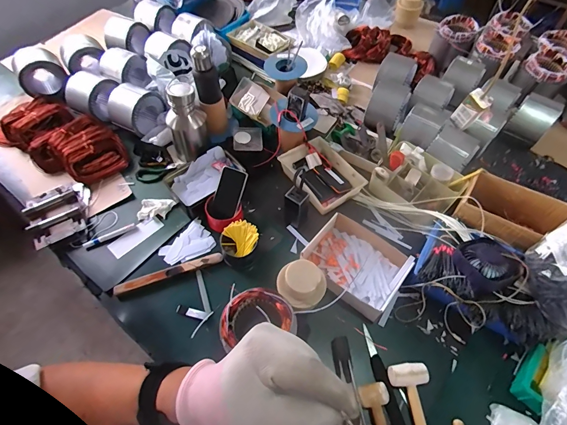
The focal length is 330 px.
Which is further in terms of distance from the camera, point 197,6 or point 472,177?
point 197,6

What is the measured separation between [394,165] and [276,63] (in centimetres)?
57.0

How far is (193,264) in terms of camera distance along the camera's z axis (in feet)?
2.905

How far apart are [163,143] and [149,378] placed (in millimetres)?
915

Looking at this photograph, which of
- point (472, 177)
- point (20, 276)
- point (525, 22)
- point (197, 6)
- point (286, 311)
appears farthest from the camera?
point (20, 276)

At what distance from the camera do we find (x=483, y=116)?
898 mm

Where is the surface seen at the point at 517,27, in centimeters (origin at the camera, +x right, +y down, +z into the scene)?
(89.1, -70.2, 124.8)

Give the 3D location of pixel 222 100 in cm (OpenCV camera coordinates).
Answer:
(-20.1, -36.8, 107.5)

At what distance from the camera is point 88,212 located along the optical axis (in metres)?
0.998

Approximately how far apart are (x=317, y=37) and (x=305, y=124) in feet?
1.951

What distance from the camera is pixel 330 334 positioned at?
798 millimetres

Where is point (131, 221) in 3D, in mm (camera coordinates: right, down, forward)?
(-452, 27, 975)

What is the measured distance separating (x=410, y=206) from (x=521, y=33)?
922 mm

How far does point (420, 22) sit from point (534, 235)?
1191 mm

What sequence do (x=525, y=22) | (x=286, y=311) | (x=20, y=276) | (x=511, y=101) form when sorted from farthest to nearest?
(x=20, y=276) → (x=525, y=22) → (x=511, y=101) → (x=286, y=311)

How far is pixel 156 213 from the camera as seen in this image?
98.3cm

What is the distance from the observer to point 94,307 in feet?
5.589

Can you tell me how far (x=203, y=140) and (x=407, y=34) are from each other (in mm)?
1141

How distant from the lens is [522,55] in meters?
1.282

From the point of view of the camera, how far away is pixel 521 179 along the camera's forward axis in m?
1.087

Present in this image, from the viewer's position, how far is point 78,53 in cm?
120.7

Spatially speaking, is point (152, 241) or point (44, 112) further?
point (44, 112)
